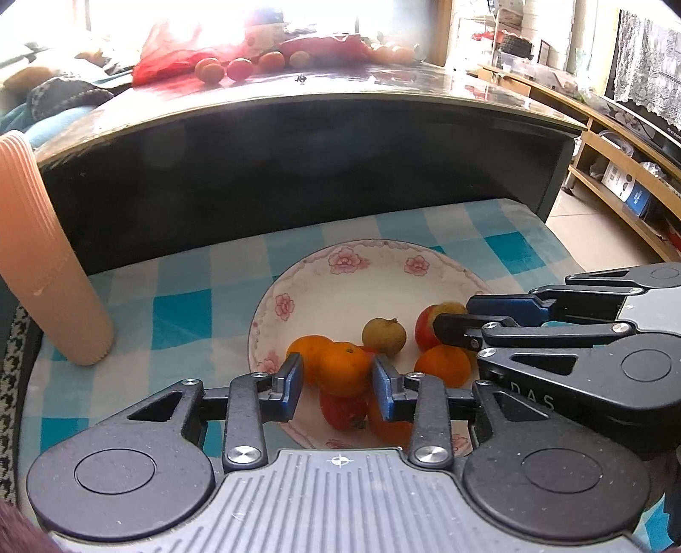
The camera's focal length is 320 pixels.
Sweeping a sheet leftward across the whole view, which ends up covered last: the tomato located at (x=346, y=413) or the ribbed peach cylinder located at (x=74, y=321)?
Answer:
the ribbed peach cylinder
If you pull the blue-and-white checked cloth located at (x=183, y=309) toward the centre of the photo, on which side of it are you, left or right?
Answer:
right
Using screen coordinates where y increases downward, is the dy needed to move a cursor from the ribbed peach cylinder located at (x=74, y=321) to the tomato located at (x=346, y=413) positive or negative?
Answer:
positive
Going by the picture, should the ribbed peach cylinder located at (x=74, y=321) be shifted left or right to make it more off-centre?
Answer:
left
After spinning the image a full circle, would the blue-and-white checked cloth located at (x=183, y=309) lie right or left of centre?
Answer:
left
